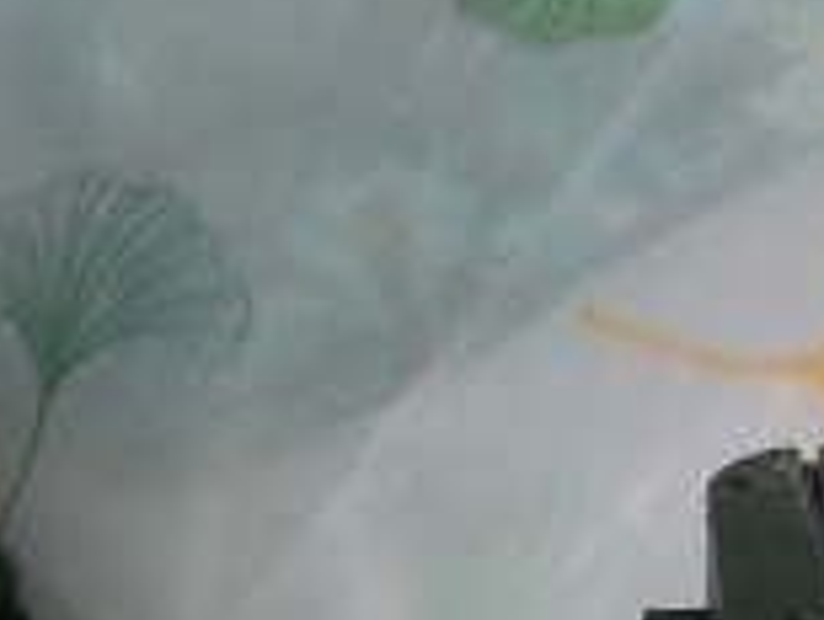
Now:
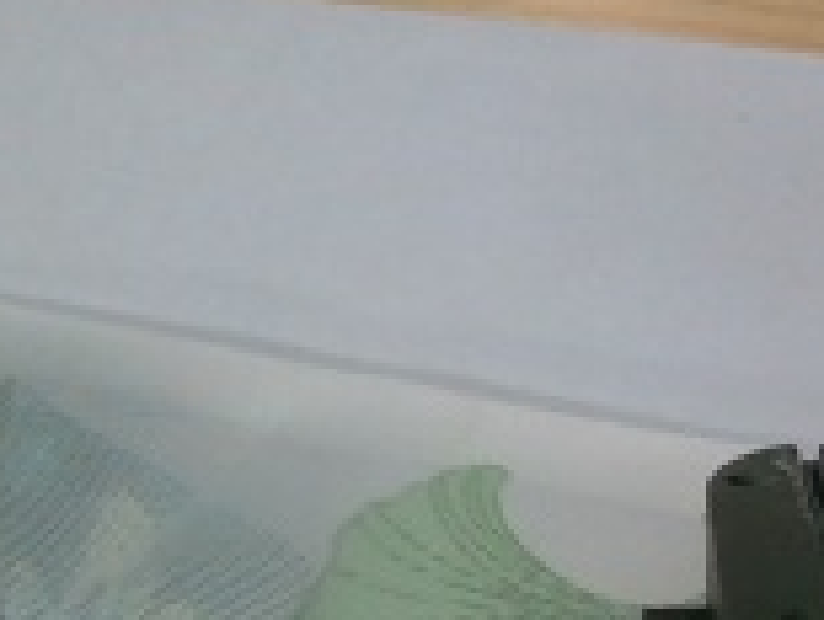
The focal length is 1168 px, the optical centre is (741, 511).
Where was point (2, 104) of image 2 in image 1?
out of view
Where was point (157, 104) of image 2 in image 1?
out of view
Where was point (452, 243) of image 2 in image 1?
out of view
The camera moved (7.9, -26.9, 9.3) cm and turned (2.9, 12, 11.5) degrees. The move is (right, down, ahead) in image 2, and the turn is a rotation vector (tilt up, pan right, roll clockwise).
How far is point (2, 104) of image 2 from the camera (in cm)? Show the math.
Match in image 1: out of view, so can't triangulate
Depth ≈ 19.2 cm
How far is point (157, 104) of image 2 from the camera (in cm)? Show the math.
Match in image 1: out of view, so can't triangulate
Depth ≈ 18.5 cm
